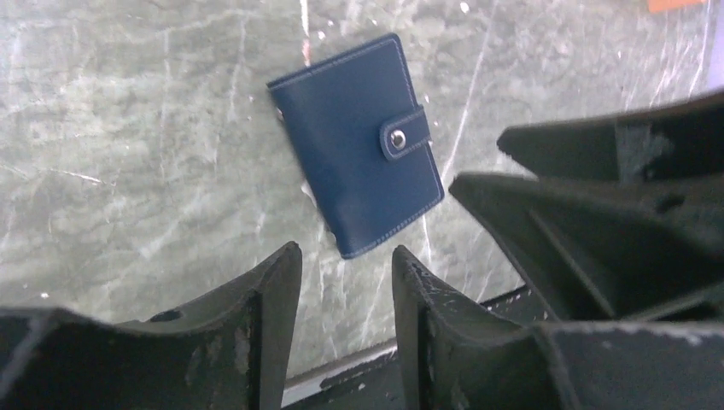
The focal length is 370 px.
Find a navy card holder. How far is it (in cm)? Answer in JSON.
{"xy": [350, 110], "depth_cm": 18.9}
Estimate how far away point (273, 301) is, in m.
0.095
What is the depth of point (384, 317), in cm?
25.2
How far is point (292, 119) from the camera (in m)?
0.179
